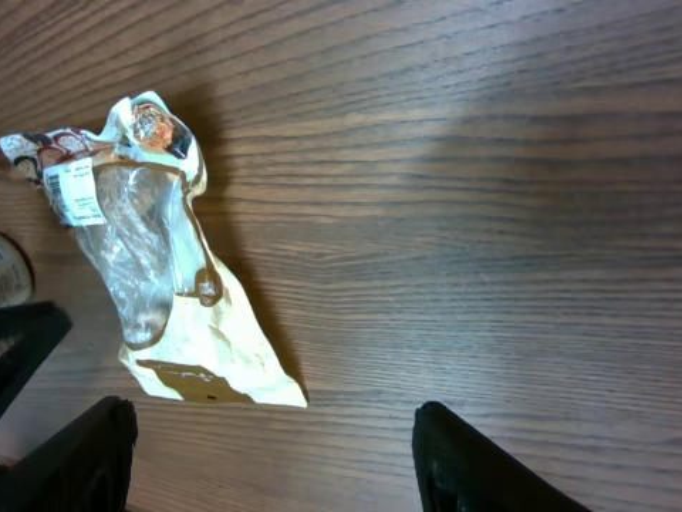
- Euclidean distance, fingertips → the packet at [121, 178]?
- 20.4 cm
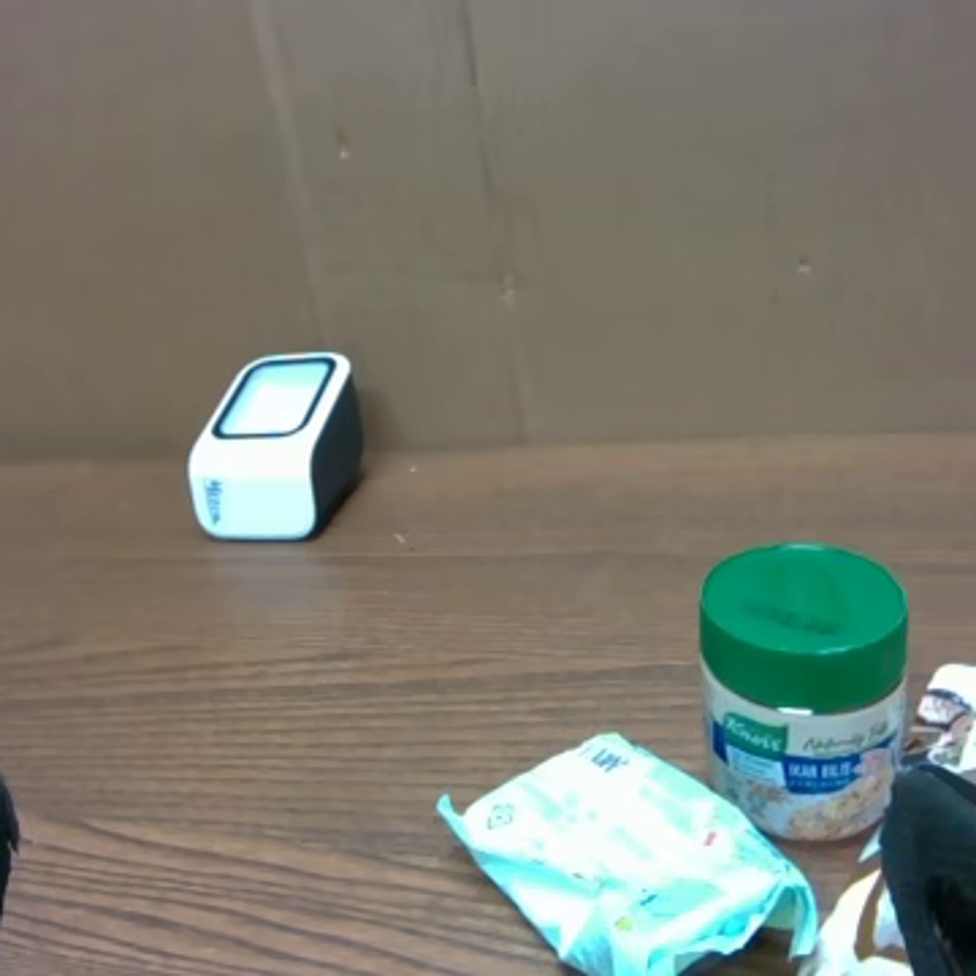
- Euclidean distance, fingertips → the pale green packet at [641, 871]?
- 20.5 cm
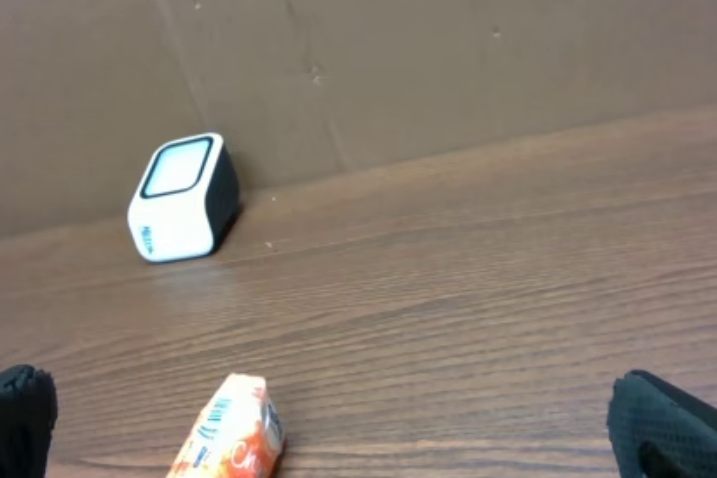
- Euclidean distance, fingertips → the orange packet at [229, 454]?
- 21.5 cm
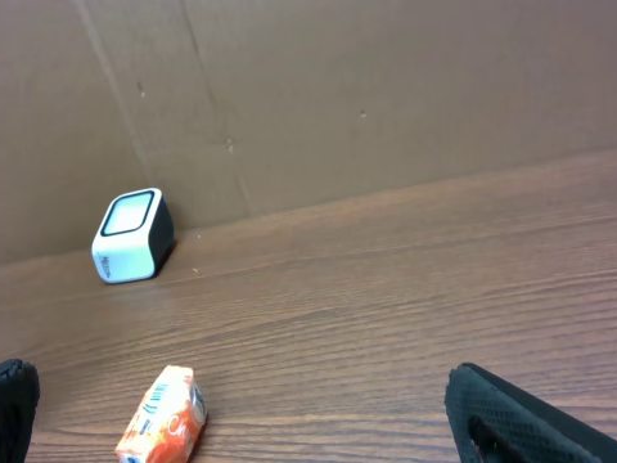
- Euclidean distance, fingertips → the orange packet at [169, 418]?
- 21.5 cm
